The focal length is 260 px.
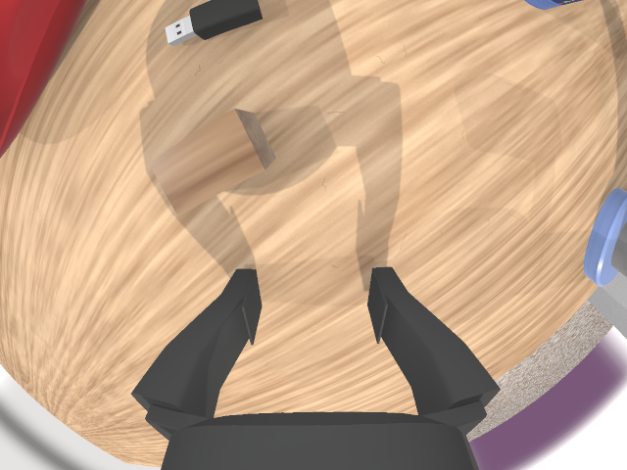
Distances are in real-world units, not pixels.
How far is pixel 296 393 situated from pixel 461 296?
13.3 centimetres

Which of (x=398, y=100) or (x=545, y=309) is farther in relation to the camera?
(x=545, y=309)

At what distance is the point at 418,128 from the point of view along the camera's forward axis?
0.305 feet

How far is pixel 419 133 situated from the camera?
0.308 ft

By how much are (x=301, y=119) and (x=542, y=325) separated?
0.836 ft

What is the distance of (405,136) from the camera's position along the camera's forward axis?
0.310ft

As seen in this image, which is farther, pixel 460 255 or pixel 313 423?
pixel 460 255

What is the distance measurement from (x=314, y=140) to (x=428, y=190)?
0.054 meters

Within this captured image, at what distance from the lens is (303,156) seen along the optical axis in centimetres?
9.7

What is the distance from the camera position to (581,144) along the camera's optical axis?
3.57 inches

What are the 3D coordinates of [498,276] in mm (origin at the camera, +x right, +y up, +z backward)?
(113, -25, -126)

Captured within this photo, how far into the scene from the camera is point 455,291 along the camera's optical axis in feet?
0.421

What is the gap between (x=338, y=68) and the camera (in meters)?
0.083

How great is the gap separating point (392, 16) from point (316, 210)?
0.295 feet

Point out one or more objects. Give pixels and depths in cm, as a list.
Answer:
- block (213, 160): 6.9 cm
- plug (214, 20): 6.2 cm

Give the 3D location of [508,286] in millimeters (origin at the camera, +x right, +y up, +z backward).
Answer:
(128, -34, -131)

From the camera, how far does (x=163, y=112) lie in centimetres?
8.6

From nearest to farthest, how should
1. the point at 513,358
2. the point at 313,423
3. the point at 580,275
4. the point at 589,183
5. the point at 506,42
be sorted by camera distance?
the point at 313,423 < the point at 506,42 < the point at 589,183 < the point at 580,275 < the point at 513,358
